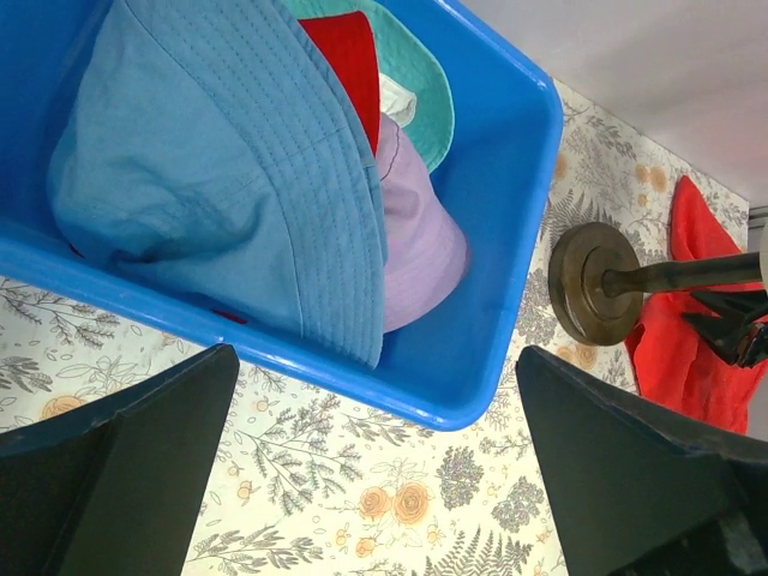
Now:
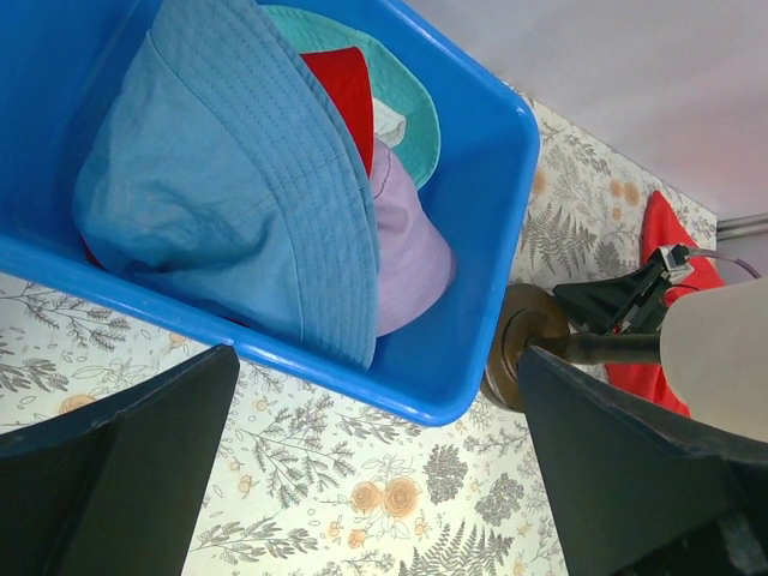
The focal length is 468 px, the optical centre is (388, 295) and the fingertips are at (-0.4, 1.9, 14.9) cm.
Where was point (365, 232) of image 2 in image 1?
[370, 216]
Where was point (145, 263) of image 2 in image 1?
[129, 253]
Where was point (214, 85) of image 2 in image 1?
[193, 46]
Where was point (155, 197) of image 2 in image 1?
[131, 177]
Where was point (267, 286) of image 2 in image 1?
[261, 277]
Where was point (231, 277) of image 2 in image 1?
[220, 268]
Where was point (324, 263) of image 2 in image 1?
[324, 251]
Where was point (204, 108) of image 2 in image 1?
[183, 73]
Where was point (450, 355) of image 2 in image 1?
[465, 353]
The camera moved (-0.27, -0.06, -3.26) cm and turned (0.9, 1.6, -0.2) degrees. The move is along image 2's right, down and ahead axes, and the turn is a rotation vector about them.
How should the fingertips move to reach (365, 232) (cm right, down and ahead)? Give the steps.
Same point in image 1: (370, 216)
Lens distortion: small
Corrected for the turn = (370, 216) rotated by (-0.9, -1.6, 0.2) degrees = (357, 223)
Shift in y = 223 - 232 = -9 px, too small to triangulate
Depth by eye ≈ 29.1 cm
Right of the camera = (x - centre x) * depth / focal length = (365 - 388) * 29.1 / 468 = -1.4 cm
Down from the camera = (y - centre y) * depth / focal length = (232 - 295) * 29.1 / 468 = -3.9 cm
Offset = (right, down, depth) - fingertips = (-1.4, -3.9, 29.1) - (-0.4, 1.9, 14.9) = (-1.0, -5.8, 14.2) cm
Between the fingers? no
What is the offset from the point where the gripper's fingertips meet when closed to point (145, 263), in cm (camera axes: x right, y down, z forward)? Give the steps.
Same point in image 1: (129, 253)
Lens distortion: small
Corrected for the turn = (129, 253) rotated by (-0.9, -1.6, 0.2) degrees = (112, 259)
Shift in x = 112 - 145 = -33 px
Pixels from centre = 112 - 388 = -276 px
Depth = (focal length * move right - pixels from centre * move ahead) / shift = (468 * (-0.27) - (-276) * (-3.26)) / (-33) = (-126.36 - 899.76) / (-33) = -1026.12 / (-33) = 31.1 cm
Right of the camera = (x - centre x) * depth / focal length = (145 - 388) * 31.1 / 468 = -16.1 cm
Down from the camera = (y - centre y) * depth / focal length = (263 - 295) * 31.1 / 468 = -2.1 cm
Offset = (right, down, depth) - fingertips = (-16.1, -2.1, 31.1) - (-0.4, 1.9, 14.9) = (-15.7, -4.0, 16.2) cm
Between the fingers? no
